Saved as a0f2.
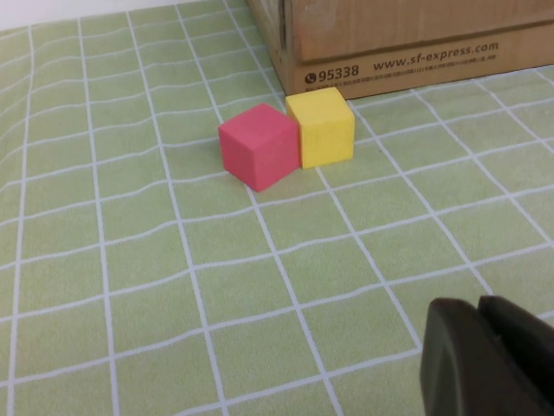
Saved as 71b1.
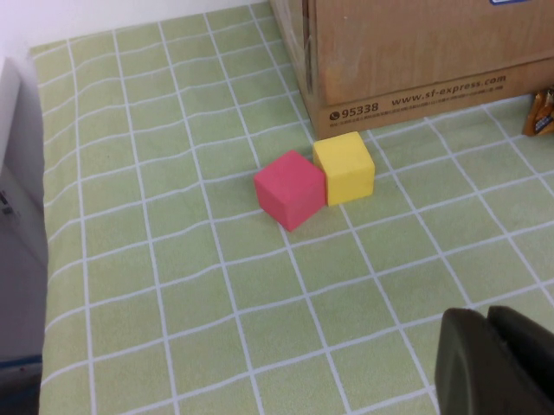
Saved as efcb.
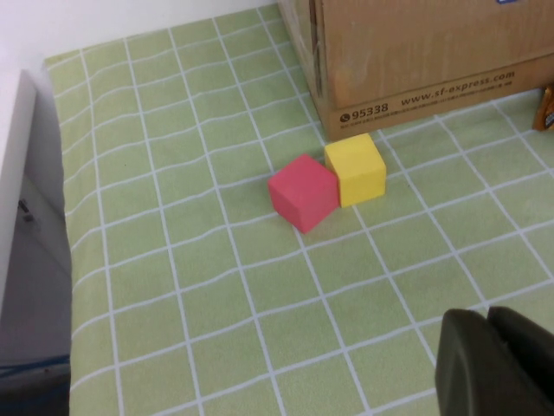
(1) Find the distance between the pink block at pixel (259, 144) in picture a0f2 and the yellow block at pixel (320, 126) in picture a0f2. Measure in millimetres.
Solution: Roughly 46 millimeters in a straight line.
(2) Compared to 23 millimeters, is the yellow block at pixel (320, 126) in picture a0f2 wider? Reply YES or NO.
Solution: YES
